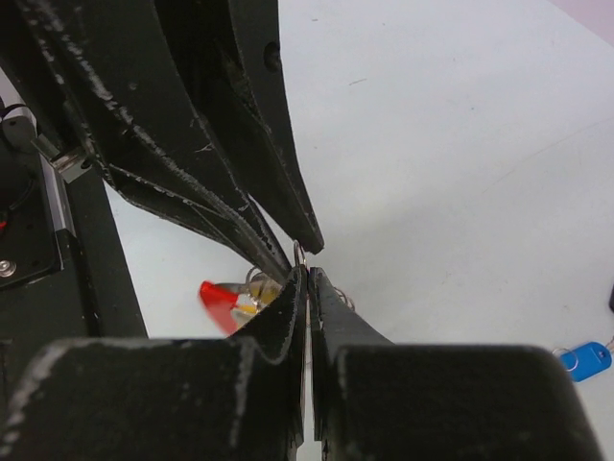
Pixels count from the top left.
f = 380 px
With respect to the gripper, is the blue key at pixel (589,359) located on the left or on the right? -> right
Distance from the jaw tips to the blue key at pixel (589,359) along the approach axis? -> roughly 1.1 in
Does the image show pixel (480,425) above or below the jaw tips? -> below
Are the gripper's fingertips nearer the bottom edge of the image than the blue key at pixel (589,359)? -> no
